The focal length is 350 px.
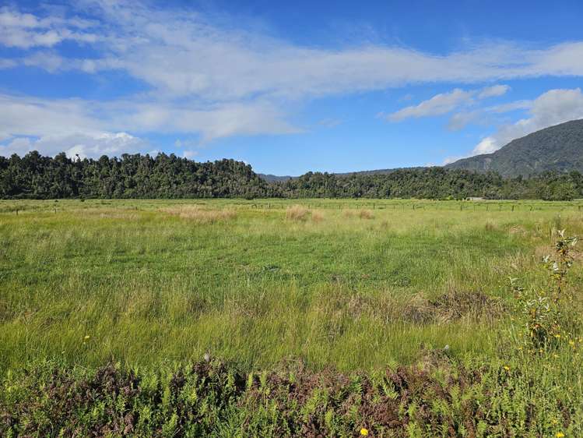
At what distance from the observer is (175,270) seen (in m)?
9.75

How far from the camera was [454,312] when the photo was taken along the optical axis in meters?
6.01

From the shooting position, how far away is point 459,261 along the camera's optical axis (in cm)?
1065

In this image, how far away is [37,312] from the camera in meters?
5.04

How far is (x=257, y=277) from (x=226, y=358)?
4985 mm

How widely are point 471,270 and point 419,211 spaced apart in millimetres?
33439

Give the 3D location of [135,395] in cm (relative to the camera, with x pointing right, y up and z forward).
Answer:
(-131, -148, 295)

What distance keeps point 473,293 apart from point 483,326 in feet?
7.36

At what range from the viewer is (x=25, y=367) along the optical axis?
3.33m

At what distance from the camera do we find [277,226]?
19.5 meters

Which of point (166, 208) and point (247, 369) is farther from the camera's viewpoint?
point (166, 208)

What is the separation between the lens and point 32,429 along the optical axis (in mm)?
2627

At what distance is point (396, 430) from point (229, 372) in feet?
4.93

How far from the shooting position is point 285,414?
9.39 feet

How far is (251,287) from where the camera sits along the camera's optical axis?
7.41 metres

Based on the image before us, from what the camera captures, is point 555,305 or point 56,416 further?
point 555,305

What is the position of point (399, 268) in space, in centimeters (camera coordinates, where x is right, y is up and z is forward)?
(314, -143, 1021)

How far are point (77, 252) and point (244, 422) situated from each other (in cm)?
1133

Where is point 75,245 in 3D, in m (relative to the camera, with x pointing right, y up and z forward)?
(-7.87, -0.95, 12.84)

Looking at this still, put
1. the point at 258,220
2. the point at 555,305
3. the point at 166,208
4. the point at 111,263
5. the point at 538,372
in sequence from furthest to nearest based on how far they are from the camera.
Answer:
the point at 166,208
the point at 258,220
the point at 111,263
the point at 555,305
the point at 538,372

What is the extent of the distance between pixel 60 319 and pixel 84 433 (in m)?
2.83

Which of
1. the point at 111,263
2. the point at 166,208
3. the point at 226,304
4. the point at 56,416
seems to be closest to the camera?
the point at 56,416

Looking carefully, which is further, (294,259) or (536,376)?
(294,259)
